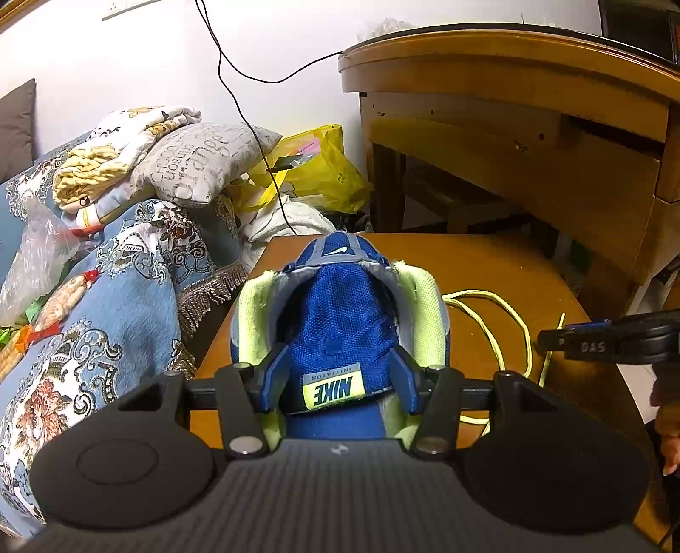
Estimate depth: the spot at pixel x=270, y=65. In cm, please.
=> 79.9 centimetres
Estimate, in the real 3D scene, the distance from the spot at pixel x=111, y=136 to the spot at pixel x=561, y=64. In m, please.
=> 0.746 metres
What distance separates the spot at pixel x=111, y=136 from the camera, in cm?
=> 48.3 centimetres
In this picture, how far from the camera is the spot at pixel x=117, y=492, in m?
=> 0.036 metres
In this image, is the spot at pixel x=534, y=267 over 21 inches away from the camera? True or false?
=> False
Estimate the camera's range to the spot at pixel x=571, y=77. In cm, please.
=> 18.4 centimetres
